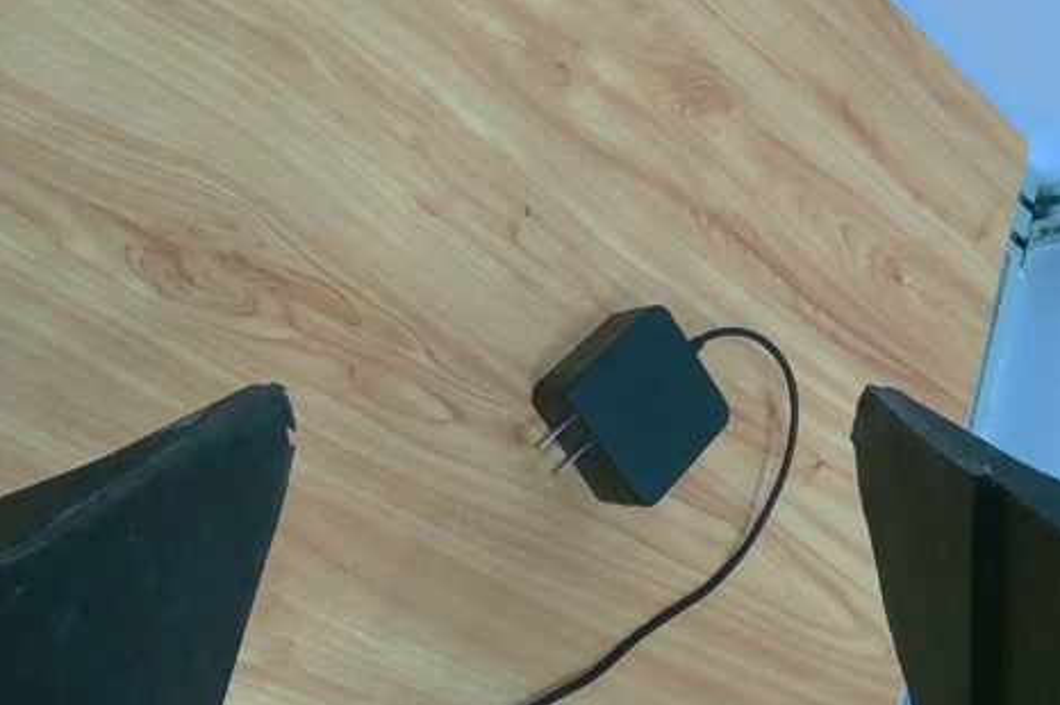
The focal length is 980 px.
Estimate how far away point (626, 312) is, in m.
0.414
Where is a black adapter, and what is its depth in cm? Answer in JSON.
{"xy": [633, 405], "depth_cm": 39.0}
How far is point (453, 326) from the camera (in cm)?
38.4
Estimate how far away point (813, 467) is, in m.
0.486
